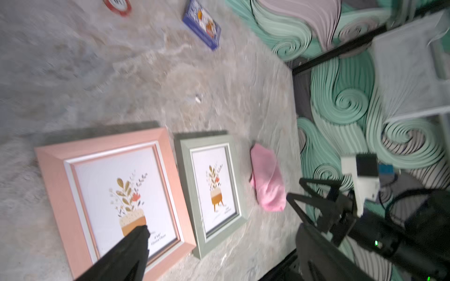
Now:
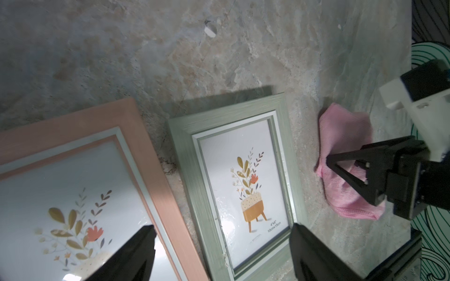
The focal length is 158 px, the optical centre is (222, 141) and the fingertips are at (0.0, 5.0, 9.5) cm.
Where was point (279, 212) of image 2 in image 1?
[230, 202]
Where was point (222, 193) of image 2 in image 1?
[201, 185]
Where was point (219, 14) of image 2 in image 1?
[202, 92]
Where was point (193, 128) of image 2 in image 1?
[190, 146]
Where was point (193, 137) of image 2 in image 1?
[190, 150]
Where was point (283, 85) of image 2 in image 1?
[232, 130]
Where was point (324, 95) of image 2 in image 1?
[253, 138]
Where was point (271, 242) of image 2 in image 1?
[225, 220]
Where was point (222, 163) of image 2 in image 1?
[201, 167]
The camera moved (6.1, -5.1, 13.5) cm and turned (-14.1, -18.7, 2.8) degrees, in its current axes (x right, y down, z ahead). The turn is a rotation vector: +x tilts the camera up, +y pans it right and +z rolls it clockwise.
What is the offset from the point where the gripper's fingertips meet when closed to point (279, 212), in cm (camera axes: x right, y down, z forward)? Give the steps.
Match in image 1: (230, 202)
Lens distortion: small
Without the rotation = (230, 202) rotated by (14.1, 18.7, -2.8) degrees = (285, 161)
Parallax in y = 161 - 212 = -51 px
Pixels from centre = 161 - 141 = 20 px
Depth = (focal length * move down - pixels from centre * move ahead) / parallax = (158 * (-5.1) - 20 * 13.5) / (-51) = (-805.8 - 270) / (-51) = -1075.8 / (-51) = 21.1 cm
Right of the camera: about 7.7 cm
Down from the camera: about 8.9 cm
Offset = (right, down, depth) - fingertips = (7.7, 8.9, 21.1) - (0.0, 5.0, 9.5) = (7.7, 3.9, 11.6) cm
If I closed now, would that point be between the fingertips? no
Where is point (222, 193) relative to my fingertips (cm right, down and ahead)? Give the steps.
Match in image 1: (201, 185)
Lens distortion: small
Without the rotation = (201, 185) rotated by (14.1, 18.7, -2.8) degrees = (254, 145)
Parallax in y = 145 - 193 = -48 px
Pixels from centre = 145 - 141 = 4 px
Depth = (focal length * move down - pixels from centre * move ahead) / parallax = (158 * (-5.1) - 4 * 13.5) / (-48) = (-805.8 - 54) / (-48) = -859.8 / (-48) = 17.9 cm
Right of the camera: about 0.0 cm
Down from the camera: about 5.6 cm
Offset = (right, down, depth) - fingertips = (0.0, 5.6, 17.9) - (0.0, 5.0, 9.5) = (0.0, 0.6, 8.4) cm
If I closed now, would that point be between the fingertips? no
